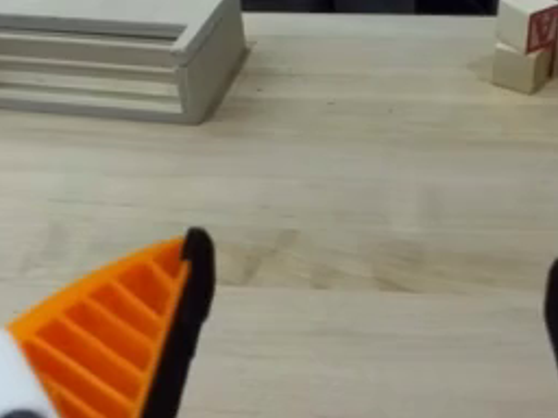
lens-to-spot at pixel (421, 384) distance	35.0 cm.
distance from camera to the spot at pixel (421, 355)	36.2 cm.
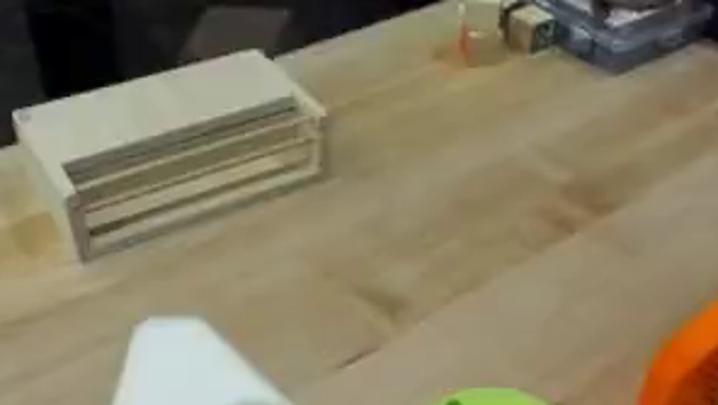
lens-to-spot at pixel (348, 384) distance	48.8 cm.
distance from camera to the spot at pixel (532, 139)	68.4 cm.
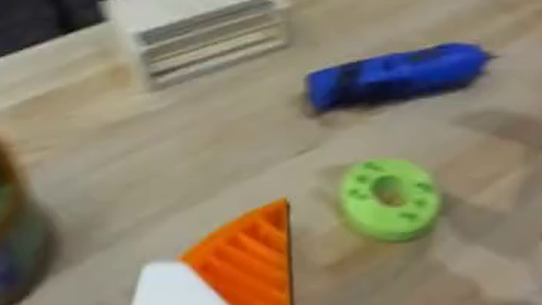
lens-to-spot at pixel (418, 211) distance	48.5 cm.
distance from camera to the spot at pixel (295, 182)	53.6 cm.
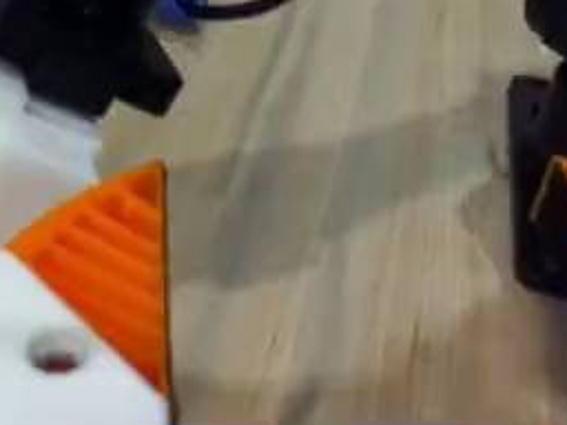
lens-to-spot at pixel (96, 233) distance	16.3 cm.
distance from camera to the spot at pixel (40, 384)	12.0 cm.
